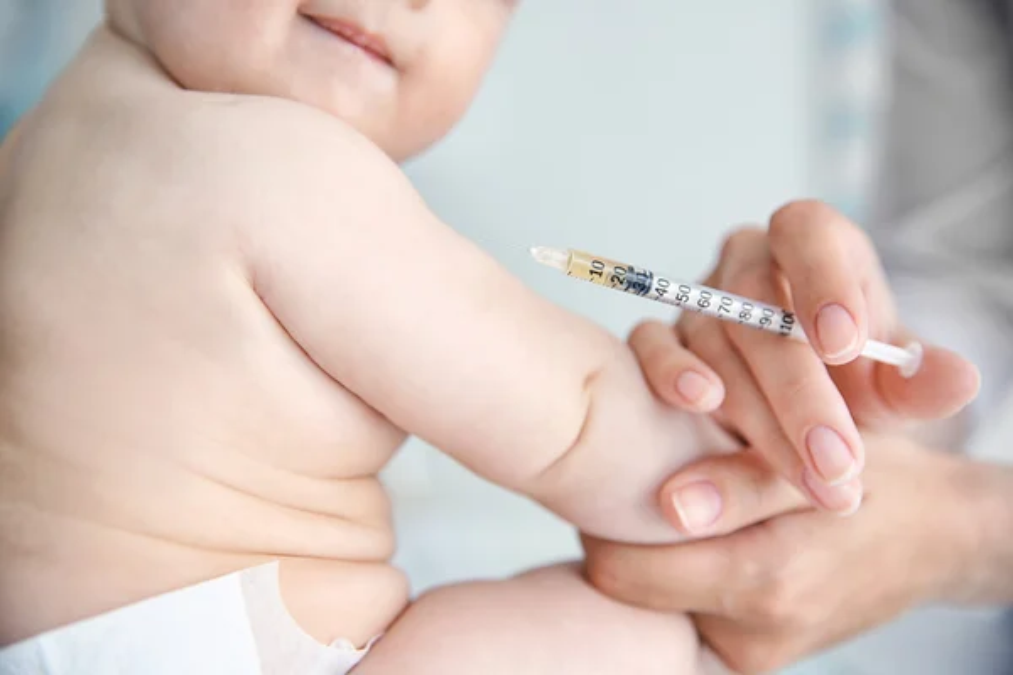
the syringe seen at (706, 301) to the spot at pixel (319, 257) dist:
10 centimetres
distant one of the spot at pixel (561, 459), the spot at pixel (887, 572):
the spot at pixel (887, 572)
the syringe seen at (706, 301) camera depth:
40 centimetres
distance camera to the spot at pixel (319, 257):
36 centimetres
3D dist the spot at pixel (887, 572) to the spot at pixel (46, 218):
26 centimetres
camera-to-spot at pixel (46, 218) distance:
36 centimetres
